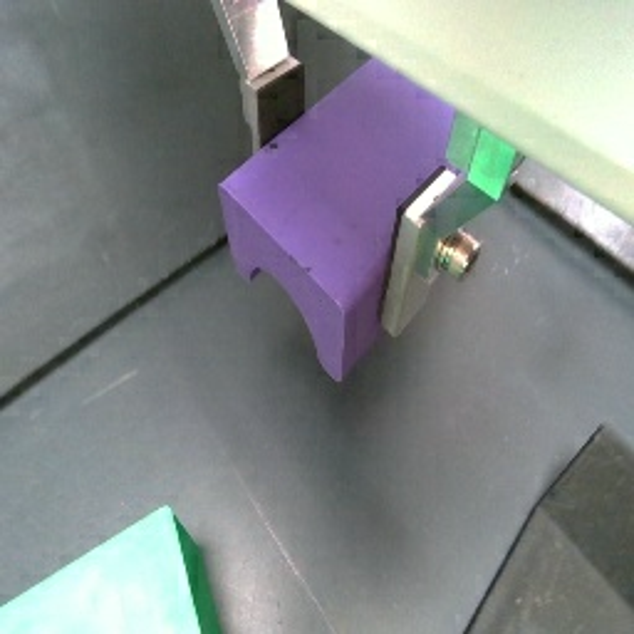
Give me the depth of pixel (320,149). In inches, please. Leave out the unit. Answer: 6.2
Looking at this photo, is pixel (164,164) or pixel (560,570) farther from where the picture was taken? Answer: pixel (164,164)
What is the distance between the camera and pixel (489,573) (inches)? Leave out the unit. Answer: 7.0
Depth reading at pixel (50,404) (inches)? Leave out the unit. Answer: 8.1
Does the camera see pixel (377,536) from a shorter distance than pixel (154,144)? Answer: yes
